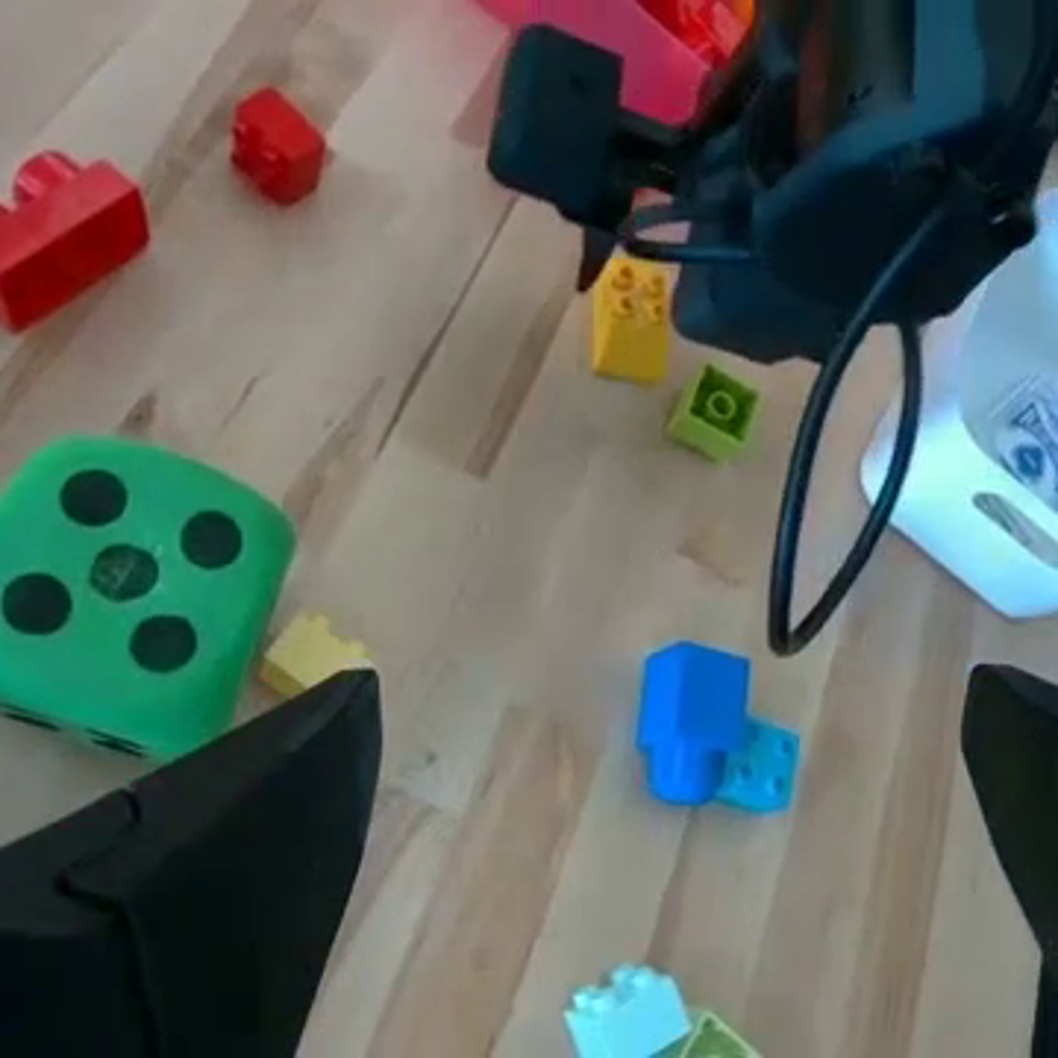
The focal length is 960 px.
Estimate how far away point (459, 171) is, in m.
0.444
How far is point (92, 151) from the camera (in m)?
0.379
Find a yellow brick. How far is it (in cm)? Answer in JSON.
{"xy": [636, 283], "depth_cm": 43.2}
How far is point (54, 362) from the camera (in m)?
0.347
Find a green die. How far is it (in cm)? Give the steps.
Location: (127, 556)
Edges: (61, 726), (164, 454)
Span in the image = √((164 - 61)² + (726 - 454)²) = 291 px
Real span ≈ 7.9 cm
Distance from the camera = focal length × real span / span in the image = 960 × 7.9 / 291 = 26.1 cm
